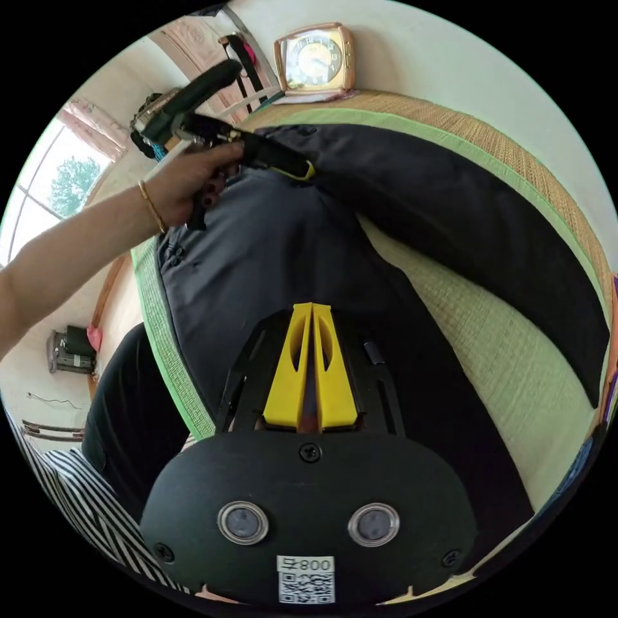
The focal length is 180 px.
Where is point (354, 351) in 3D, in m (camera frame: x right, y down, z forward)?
(0.020, 0.019, 0.087)

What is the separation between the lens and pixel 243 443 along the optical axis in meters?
0.045

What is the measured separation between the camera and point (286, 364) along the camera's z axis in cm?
8.0

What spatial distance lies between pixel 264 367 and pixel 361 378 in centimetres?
4.3

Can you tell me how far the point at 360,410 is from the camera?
62 millimetres

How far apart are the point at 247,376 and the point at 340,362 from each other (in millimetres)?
43

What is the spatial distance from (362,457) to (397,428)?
0.023 meters

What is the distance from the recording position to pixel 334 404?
0.065 metres

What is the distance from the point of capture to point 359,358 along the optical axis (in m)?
0.083

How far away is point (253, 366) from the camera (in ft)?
0.256

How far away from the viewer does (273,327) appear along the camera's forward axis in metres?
0.099

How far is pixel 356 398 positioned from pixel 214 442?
0.177 feet

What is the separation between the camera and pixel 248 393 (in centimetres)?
6.7

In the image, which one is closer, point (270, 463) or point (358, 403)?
point (270, 463)

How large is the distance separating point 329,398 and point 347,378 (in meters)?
0.013

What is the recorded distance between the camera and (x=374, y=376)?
0.075 meters

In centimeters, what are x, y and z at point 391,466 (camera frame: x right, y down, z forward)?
(2.3, 4.5, 3.9)

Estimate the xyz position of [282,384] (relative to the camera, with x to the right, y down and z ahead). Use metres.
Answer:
(-0.013, 0.030, 0.071)

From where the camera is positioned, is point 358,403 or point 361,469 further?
point 358,403
